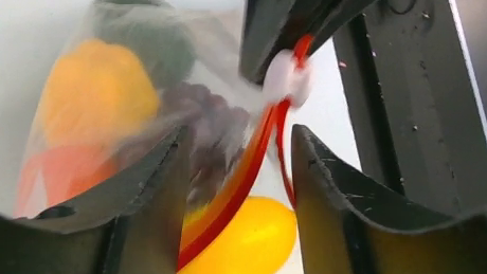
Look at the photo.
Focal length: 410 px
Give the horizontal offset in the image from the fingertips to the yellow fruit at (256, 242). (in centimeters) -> Right: 0.8 cm.
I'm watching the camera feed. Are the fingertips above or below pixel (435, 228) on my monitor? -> Above.
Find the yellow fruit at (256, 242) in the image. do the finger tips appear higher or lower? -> Higher.
